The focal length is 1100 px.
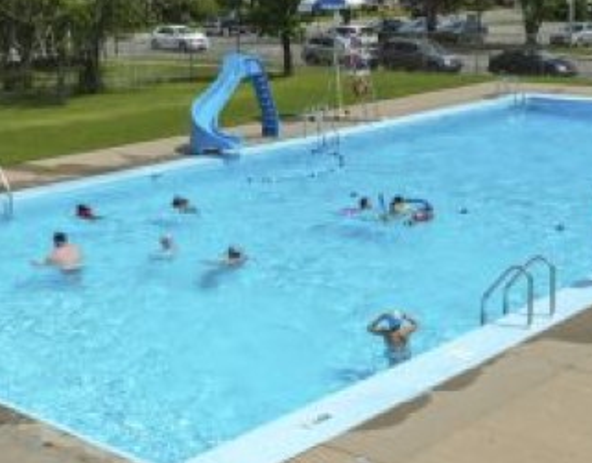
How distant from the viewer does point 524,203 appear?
21.6 metres

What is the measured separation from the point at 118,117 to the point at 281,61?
2520 cm

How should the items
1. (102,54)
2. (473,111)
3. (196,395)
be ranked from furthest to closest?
(102,54)
(473,111)
(196,395)

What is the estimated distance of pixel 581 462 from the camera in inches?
326

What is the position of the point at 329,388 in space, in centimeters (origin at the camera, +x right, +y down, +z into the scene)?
(38, 179, 1273)

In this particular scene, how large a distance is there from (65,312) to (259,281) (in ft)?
9.98

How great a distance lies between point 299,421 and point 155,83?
3164 cm

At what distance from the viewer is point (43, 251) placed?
18.3 m

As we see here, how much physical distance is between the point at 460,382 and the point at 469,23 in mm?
57556

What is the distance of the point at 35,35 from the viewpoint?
118 ft

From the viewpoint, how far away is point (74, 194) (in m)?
20.9

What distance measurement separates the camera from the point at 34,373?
1304cm

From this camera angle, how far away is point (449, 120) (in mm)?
30218

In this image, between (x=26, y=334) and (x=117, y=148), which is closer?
(x=26, y=334)

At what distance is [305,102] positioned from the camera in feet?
107

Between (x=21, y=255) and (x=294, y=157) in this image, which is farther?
(x=294, y=157)

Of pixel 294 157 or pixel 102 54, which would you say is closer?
pixel 294 157

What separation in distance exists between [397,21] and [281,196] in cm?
5334

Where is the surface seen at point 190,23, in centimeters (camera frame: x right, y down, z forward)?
(-720, -1428, 7486)

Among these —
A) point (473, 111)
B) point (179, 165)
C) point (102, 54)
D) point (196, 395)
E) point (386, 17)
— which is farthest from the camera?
point (386, 17)

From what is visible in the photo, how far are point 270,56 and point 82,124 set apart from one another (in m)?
31.1

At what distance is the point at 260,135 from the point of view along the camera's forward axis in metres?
26.5

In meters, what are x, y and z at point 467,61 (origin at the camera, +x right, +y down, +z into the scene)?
(8.25, -8.16, 52.57)
